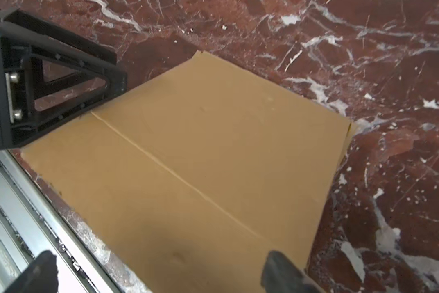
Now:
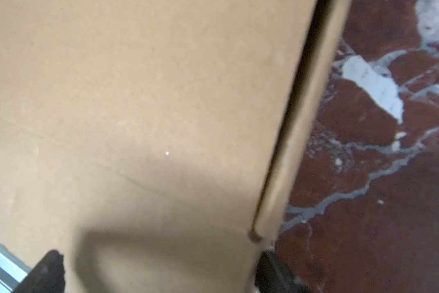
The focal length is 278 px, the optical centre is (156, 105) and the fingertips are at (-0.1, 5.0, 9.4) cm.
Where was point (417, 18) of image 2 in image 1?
[375, 237]
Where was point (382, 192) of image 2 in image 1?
out of view
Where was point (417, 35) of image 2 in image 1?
[375, 245]
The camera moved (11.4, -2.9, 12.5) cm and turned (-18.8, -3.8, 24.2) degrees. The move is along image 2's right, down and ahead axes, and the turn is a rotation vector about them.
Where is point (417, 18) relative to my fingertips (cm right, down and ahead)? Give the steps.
In image 1: (375, 237)
Lens distortion: small, but non-square pixels can throw off triangulation
Depth by eye: about 10.1 cm
Right of the camera: about 9.5 cm
Down from the camera: about -3.0 cm
From the fingertips = (right, down, depth) - fingertips = (9.5, -3.0, 10.1) - (-0.1, 5.0, 9.4) = (9.6, -8.0, 0.7) cm
Between the fingers? no
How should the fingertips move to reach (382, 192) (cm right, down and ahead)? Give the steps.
In image 1: out of view, so can't triangulate
Depth by eye: about 10.5 cm
Right of the camera: about 8.6 cm
Down from the camera: about 3.1 cm
From the fingertips = (right, down, depth) - fingertips = (8.6, 3.1, 10.5) - (-0.1, 5.0, 9.4) = (8.7, -1.9, 1.1) cm
Between the fingers? no
